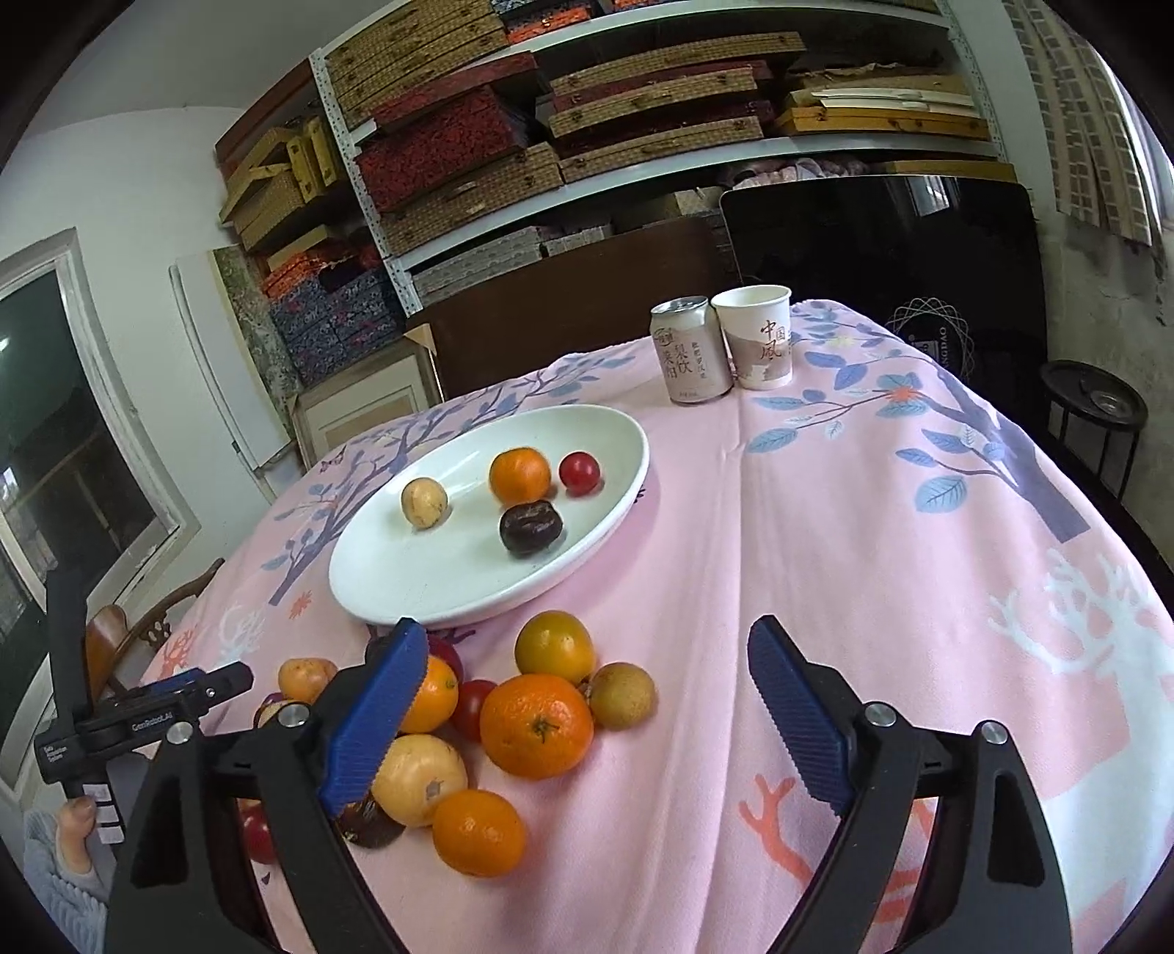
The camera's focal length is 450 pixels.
### To bring the red tomato seen at [467, 720] into the middle of the view after focusing on the paper cup, should I tell the operator to pan left or right?
Options: left | right
left

### Which way, left or right, should the view swing so the shot moves off the paper cup and onto the dark brown fruit seen at [527, 528]?
Options: left | right
left

### Does reaching the paper cup with the camera take a longer move than reaching the red tomato seen at [467, 720]?
Options: no | yes
yes

### Reading the picture downward from its upper edge, which comes last, the paper cup or the red tomato seen at [467, 720]?
Options: the paper cup | the red tomato
the red tomato

